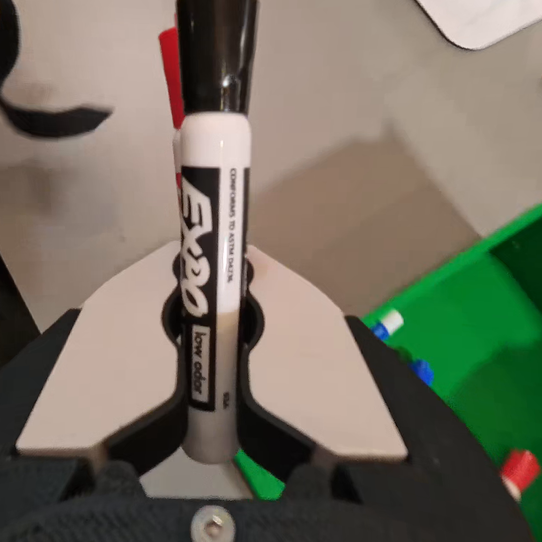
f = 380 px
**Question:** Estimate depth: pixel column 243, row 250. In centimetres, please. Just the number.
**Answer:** 9.4

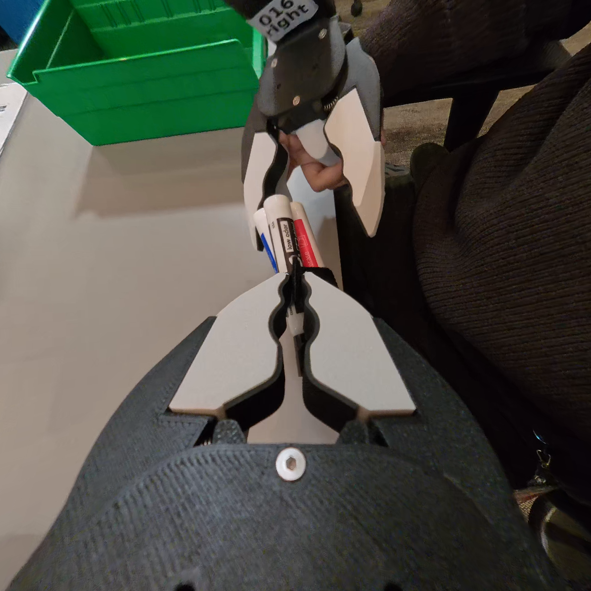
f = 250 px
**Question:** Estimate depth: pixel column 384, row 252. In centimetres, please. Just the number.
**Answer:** 33.0

